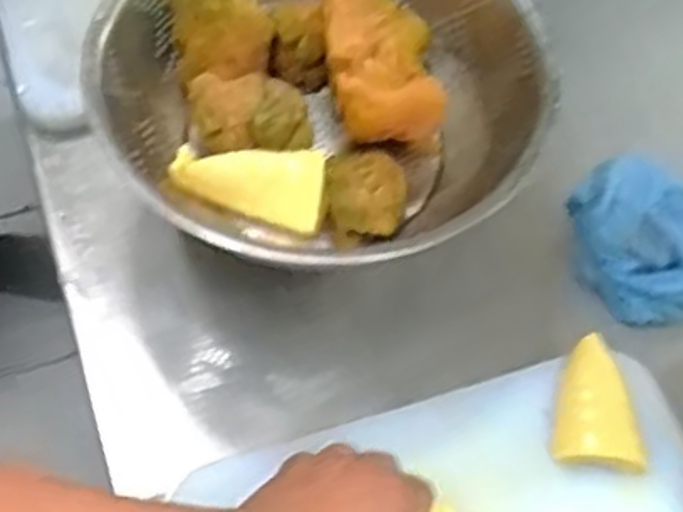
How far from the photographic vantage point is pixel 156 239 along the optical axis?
73.2 centimetres

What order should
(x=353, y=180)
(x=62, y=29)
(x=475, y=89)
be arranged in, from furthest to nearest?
(x=62, y=29) > (x=475, y=89) > (x=353, y=180)

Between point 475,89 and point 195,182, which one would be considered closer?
point 195,182

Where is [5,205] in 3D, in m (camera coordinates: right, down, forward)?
(-0.585, -0.088, 1.676)

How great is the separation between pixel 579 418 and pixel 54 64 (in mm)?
491

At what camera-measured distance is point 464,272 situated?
0.79 m

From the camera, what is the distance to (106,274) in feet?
2.37

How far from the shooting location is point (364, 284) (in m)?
0.79

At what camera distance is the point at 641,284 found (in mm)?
737

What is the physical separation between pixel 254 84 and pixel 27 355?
1.09 metres

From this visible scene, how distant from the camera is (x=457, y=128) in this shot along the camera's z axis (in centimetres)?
70.8

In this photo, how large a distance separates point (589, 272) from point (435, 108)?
18.9 cm

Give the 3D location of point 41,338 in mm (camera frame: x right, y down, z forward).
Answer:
(-501, 137, 1609)

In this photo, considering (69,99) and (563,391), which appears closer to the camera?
(563,391)

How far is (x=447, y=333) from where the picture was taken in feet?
2.55

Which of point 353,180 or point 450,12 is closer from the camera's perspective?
point 353,180

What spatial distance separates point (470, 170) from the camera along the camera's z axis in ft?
2.25

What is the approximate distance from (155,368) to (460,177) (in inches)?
9.98

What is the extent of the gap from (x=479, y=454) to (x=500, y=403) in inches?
1.54

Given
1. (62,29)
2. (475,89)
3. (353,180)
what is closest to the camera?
(353,180)

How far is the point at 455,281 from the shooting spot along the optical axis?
785mm

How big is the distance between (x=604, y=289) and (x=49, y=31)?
0.49m

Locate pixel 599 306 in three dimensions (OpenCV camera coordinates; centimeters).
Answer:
(19.1, 3.7, 75.7)
